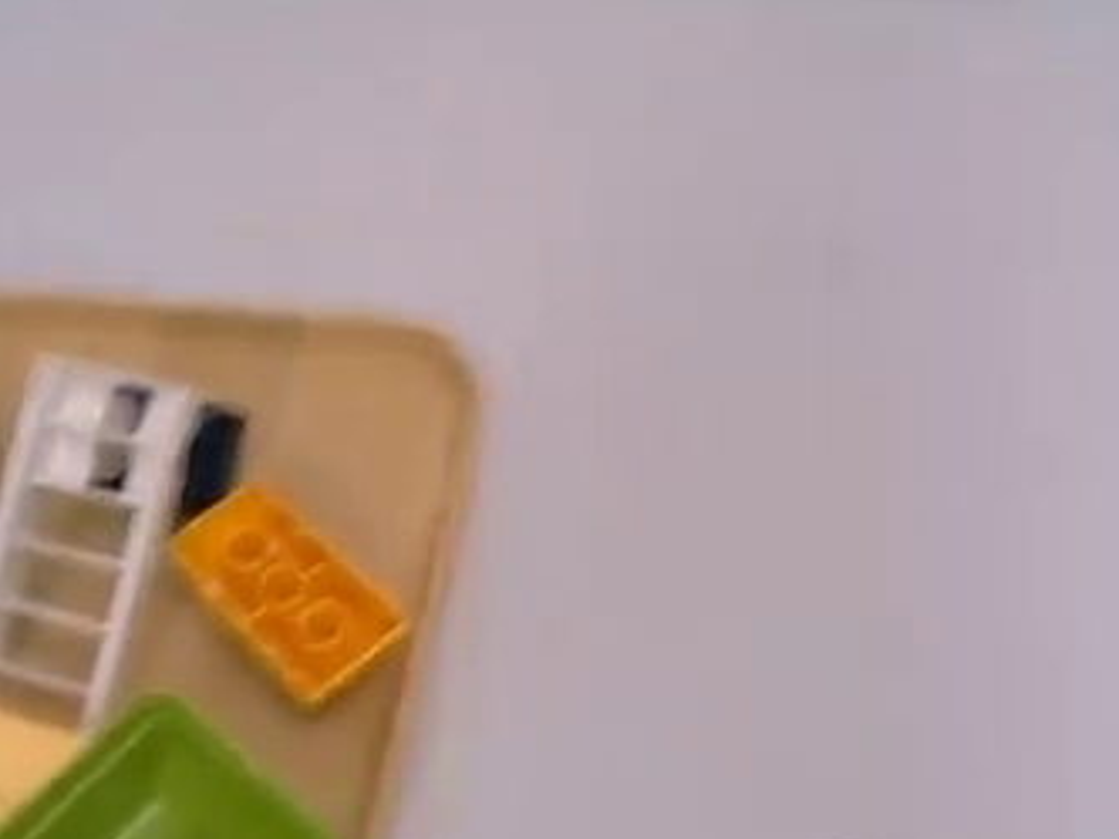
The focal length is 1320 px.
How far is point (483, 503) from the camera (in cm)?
36.9
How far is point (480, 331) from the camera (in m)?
0.408
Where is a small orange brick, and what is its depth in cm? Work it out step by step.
Position in the image: (288, 594)
Endpoints: (236, 640), (333, 547)
Apparent size = sqrt((333 - 236)^2 + (640 - 547)^2) = 134 px
True size ≈ 3.4 cm
Depth = focal length * true size / apparent size = 1320 * 3.4 / 134 = 33.5 cm
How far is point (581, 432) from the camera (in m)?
0.380
